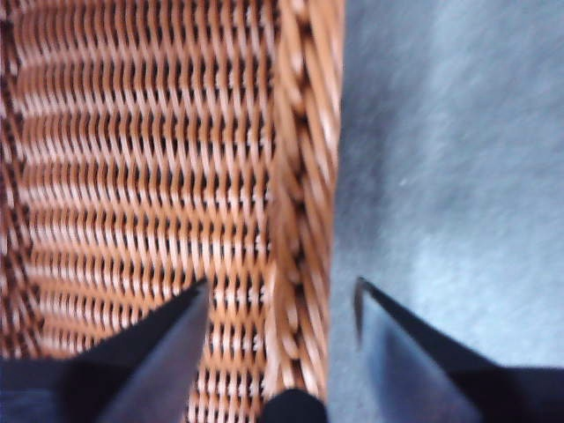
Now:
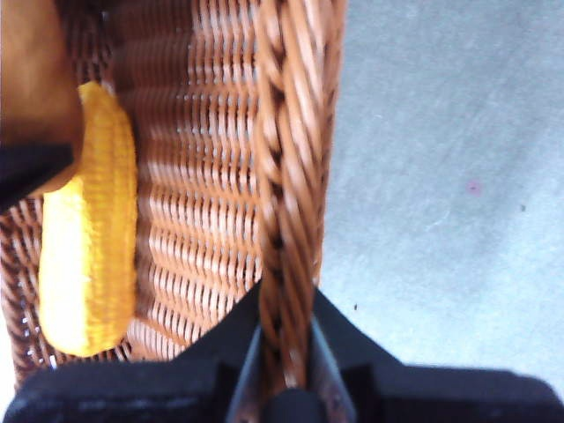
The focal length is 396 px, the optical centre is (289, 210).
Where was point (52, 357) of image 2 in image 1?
out of view
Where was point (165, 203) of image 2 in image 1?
out of view
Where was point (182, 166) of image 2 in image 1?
out of view
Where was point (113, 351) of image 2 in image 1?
out of view
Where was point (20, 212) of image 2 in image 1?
out of view
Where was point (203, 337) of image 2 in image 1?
on the gripper
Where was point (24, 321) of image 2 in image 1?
out of view
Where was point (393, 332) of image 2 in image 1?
out of view
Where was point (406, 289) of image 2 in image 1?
out of view
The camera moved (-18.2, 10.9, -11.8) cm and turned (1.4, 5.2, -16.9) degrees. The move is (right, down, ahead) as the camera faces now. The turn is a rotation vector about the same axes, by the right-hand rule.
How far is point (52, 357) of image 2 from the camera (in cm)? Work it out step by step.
Match in image 1: out of view, so can't triangulate
Estimated depth ≈ 22.8 cm
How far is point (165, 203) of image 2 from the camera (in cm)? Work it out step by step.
Match in image 1: out of view, so can't triangulate
Estimated depth ≈ 19.6 cm
